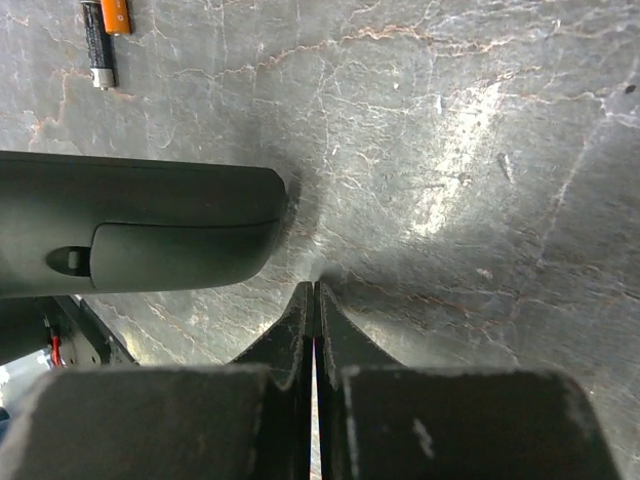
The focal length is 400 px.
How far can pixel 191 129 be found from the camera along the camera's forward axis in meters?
0.176

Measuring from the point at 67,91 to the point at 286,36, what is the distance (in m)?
0.181

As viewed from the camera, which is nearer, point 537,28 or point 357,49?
point 537,28

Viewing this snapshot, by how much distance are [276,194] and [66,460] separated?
0.116 metres

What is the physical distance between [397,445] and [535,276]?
0.086 metres

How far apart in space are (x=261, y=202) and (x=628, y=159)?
10.1cm

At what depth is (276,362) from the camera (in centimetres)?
7.9

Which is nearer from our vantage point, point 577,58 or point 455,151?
point 577,58

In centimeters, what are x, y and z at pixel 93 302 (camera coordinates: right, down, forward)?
(-17.3, 4.7, 30.3)

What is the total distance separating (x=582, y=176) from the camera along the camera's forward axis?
9.2cm

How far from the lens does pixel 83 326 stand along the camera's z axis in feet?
1.012

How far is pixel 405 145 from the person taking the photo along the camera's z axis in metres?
0.117

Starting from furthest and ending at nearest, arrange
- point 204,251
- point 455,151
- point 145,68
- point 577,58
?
point 145,68, point 204,251, point 455,151, point 577,58

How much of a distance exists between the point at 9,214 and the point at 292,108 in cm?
8.9

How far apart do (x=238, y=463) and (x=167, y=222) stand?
0.315 feet

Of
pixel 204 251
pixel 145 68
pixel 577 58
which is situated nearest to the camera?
pixel 577 58

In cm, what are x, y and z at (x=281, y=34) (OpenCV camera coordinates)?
(-1.3, -6.9, 13.4)

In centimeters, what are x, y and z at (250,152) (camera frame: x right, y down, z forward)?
(-2.7, -3.4, 15.7)

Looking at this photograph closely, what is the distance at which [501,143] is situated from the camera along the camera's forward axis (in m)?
0.101

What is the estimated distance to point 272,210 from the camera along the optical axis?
0.460 feet

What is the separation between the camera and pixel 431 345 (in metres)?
0.129

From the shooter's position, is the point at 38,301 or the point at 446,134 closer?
the point at 446,134

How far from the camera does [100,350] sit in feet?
0.982
